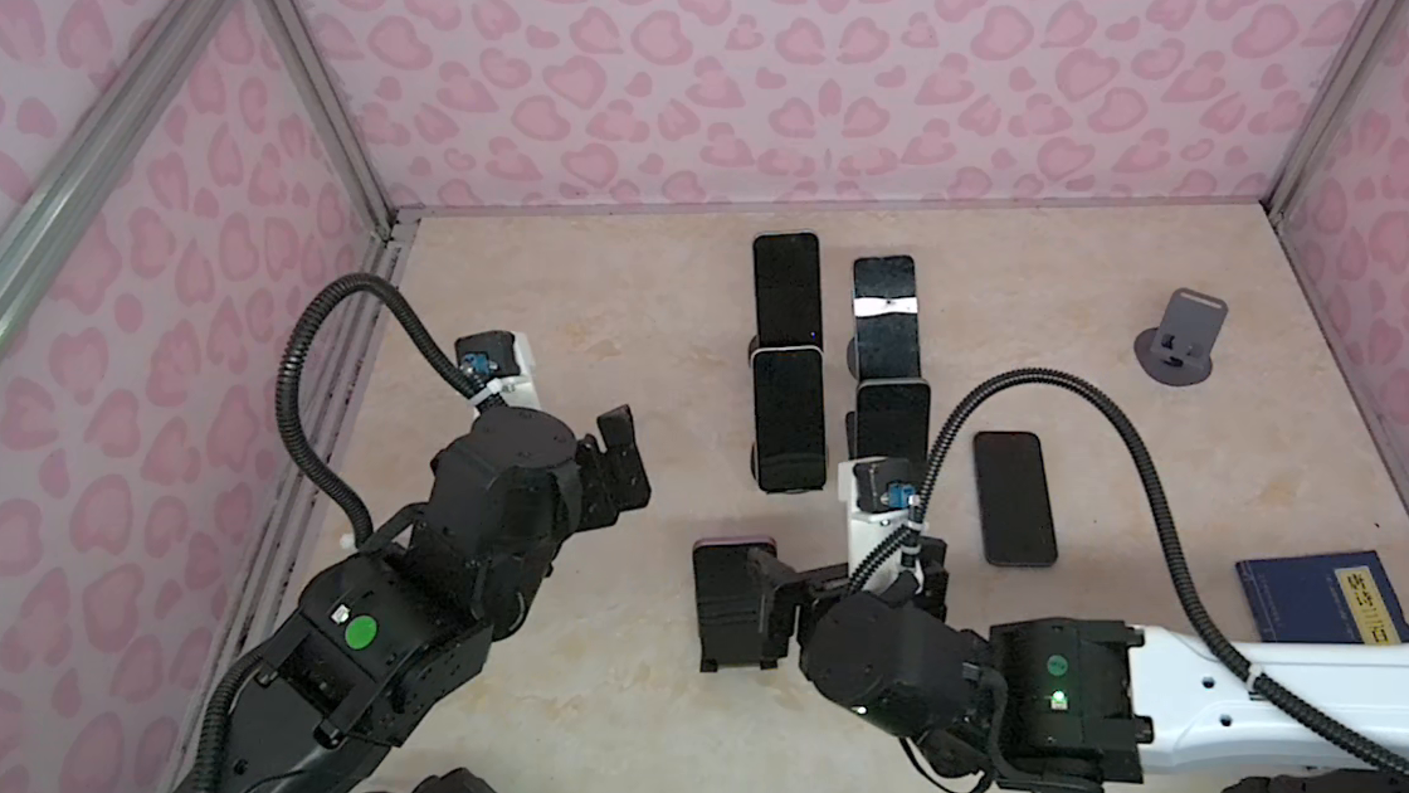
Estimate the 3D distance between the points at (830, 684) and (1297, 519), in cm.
67.9
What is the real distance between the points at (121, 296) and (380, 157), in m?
0.430
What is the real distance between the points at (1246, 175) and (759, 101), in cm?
65.2
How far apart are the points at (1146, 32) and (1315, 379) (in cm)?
43.9
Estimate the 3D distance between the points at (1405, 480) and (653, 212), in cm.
93.1
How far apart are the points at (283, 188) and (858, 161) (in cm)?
67.9
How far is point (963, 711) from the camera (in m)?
0.490
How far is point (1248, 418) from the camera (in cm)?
103.5
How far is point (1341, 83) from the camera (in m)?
1.105
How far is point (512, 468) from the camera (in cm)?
48.0
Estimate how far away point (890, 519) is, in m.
0.589
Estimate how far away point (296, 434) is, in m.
0.450
